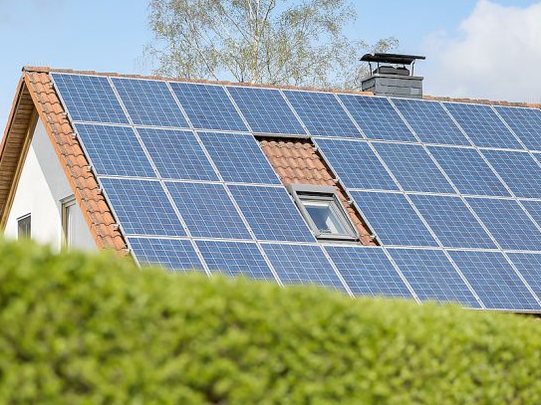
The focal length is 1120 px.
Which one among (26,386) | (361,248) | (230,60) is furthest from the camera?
(230,60)

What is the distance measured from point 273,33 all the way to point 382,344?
98.7 ft

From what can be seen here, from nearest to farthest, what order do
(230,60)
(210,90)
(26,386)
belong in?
(26,386) → (210,90) → (230,60)

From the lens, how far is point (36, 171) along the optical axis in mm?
20562

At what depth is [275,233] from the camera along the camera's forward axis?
16.9 metres

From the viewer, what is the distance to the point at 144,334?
629 cm

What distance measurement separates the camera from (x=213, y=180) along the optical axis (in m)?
17.7

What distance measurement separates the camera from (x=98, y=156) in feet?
57.2

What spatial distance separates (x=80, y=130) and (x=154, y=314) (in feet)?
39.5

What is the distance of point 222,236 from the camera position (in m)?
16.4

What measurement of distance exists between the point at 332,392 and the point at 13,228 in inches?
611

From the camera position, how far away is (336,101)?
2166cm

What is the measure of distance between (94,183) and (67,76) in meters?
3.39

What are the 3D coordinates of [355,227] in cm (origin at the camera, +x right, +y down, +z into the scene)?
(135, 40, 1787)

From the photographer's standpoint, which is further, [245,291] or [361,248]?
[361,248]

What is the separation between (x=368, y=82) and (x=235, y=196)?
684cm

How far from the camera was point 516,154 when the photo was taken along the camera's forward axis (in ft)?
70.8

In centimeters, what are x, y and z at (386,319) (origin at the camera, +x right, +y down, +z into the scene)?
(80, 82, 779)

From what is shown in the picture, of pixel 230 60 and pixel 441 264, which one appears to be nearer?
pixel 441 264

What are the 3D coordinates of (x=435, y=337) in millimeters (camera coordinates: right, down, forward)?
(1207, 989, 8182)

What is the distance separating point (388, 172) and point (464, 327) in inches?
438

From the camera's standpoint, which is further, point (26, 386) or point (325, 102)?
point (325, 102)

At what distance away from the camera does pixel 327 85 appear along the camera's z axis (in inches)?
1465
